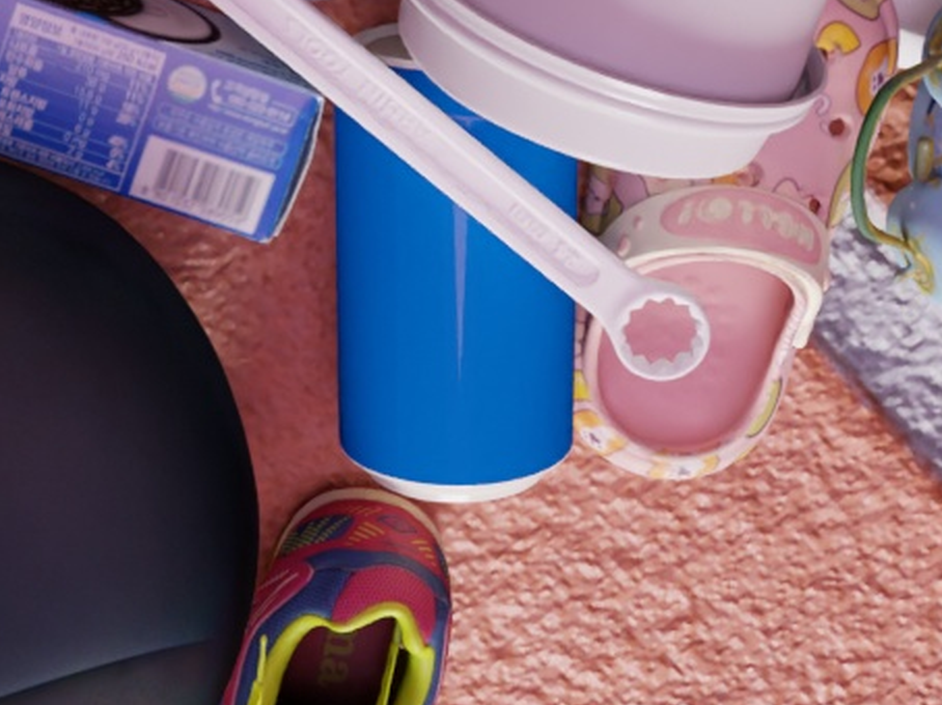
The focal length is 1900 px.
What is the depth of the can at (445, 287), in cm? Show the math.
Edges: (388, 25), (388, 486)
Real size: about 15.1 cm
Size in pixels = 486 - 25 = 461 px
Depth = focal length * real size / size in pixels = 1900 * 15.1 / 461 = 62.2 cm
